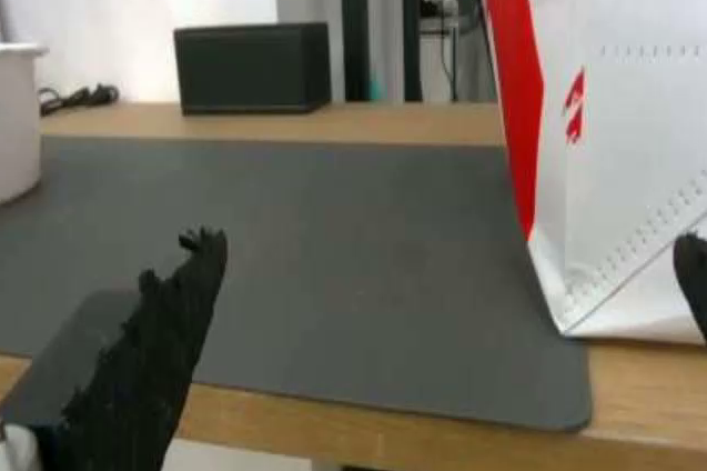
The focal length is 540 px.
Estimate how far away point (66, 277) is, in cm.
34.4
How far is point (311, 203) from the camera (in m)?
0.449
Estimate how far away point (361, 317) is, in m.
0.289
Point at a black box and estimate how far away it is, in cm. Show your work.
Location: (236, 68)
Edge pixels: (178, 72), (328, 66)
Size in the image = √((328 − 178)² + (72 − 66)²) = 150 px
True size ≈ 22.4 cm
Distance = focal length × true size / size in the image = 540 × 22.4 / 150 = 80.6 cm
